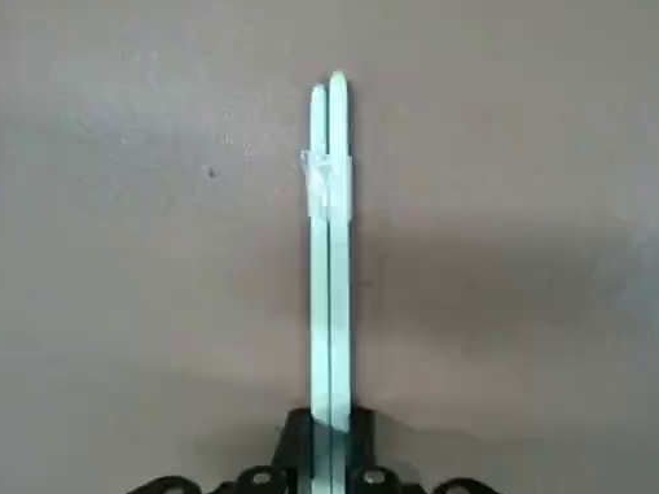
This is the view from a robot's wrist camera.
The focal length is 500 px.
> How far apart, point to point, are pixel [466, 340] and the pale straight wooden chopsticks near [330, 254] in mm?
about 48 mm
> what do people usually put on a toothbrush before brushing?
toothpaste
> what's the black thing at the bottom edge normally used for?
it looks like part of a gripper, which is used for grabbing and holding things.
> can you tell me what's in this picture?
two long pale sticks lie side by side with something clear wrapped near their tips, held in a black mount over a plain brownish-grey surface.
